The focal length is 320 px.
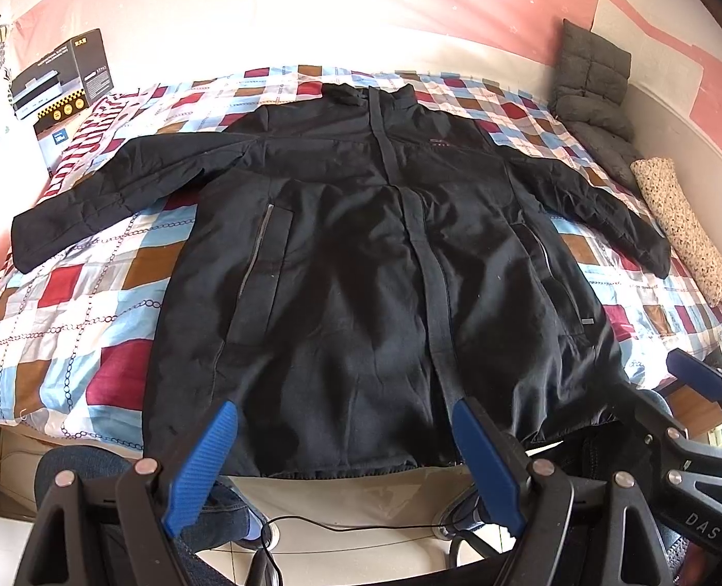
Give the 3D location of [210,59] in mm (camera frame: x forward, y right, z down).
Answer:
(689, -440, -724)

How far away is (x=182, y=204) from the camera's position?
39.0 cm

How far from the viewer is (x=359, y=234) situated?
330mm

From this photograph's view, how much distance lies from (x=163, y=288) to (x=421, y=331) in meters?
0.266

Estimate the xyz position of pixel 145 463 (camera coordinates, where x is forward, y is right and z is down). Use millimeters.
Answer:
(62, -58, 46)

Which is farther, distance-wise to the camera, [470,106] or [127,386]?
[470,106]

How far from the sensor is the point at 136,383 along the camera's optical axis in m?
0.225

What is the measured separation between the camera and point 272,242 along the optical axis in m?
0.323

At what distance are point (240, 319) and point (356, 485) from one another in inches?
18.99

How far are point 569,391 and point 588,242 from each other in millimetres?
339

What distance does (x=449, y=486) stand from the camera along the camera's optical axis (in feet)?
1.866

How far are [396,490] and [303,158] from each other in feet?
2.078

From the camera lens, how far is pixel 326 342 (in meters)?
0.246

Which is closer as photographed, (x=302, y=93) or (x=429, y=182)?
(x=429, y=182)

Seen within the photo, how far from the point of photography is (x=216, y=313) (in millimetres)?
259

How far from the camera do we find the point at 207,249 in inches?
11.51

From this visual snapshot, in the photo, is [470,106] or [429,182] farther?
[470,106]

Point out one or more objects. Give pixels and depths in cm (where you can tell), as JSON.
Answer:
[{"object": "cable", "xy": [347, 529]}, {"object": "bed cover", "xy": [69, 291]}, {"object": "large black jacket", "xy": [347, 270], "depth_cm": 30.2}, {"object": "black box", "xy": [64, 74]}, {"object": "speckled roll", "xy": [682, 229]}, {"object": "grey cushion", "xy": [594, 95]}]
